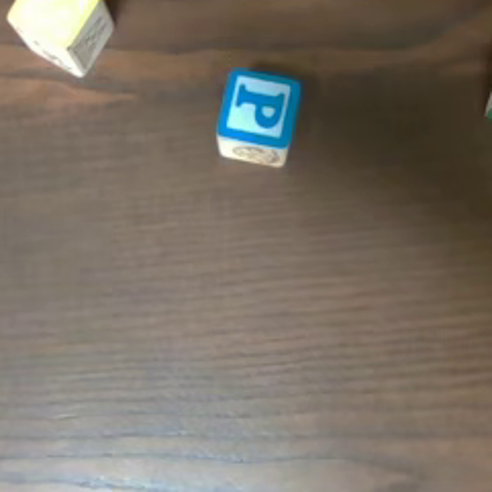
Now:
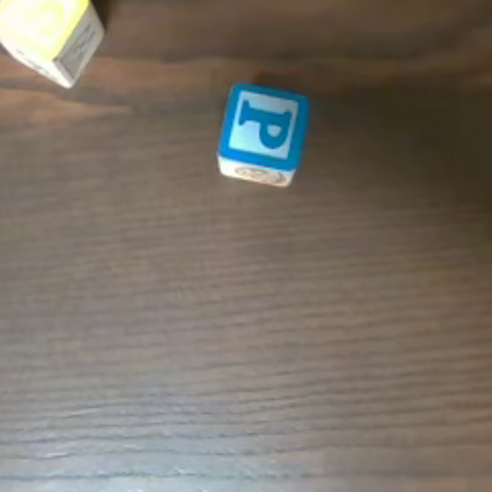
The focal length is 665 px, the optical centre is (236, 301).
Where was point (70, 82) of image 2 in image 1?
[82, 71]
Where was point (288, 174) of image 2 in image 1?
[282, 152]
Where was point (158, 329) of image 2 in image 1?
[161, 299]
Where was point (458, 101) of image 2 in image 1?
[441, 88]
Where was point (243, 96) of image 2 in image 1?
[240, 81]
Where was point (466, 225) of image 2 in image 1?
[449, 203]
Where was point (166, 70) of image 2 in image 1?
[170, 61]
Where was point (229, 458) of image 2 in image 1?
[227, 419]
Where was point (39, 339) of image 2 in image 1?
[51, 308]
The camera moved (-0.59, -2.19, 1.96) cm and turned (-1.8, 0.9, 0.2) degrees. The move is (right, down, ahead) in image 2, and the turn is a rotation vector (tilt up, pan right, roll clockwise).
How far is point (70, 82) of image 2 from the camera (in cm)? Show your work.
Same point in image 1: (82, 71)
Lens distortion: small
With the camera's turn undone = (82, 71) rotated by (1.8, -0.9, -0.2) degrees = (68, 47)
Parallax in y = 47 - 82 = -35 px
Pixels from centre = 47 - 301 = -254 px
Depth = (focal length * move down - pixels from centre * move ahead) / parallax = (665 * (-2.19) - (-254) * 1.96) / (-35) = (-1456.35 - (-497.84)) / (-35) = -958.51 / (-35) = 27.4 cm
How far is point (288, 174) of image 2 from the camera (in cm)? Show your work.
Same point in image 1: (282, 152)
Lens distortion: small
With the camera's turn undone = (282, 152) rotated by (1.8, -0.9, -0.2) degrees = (271, 130)
Parallax in y = 130 - 174 = -44 px
Pixels from centre = 130 - 301 = -171 px
Depth = (focal length * move down - pixels from centre * move ahead) / parallax = (665 * (-2.19) - (-171) * 1.96) / (-44) = (-1456.35 - (-335.16)) / (-44) = -1121.19 / (-44) = 25.5 cm
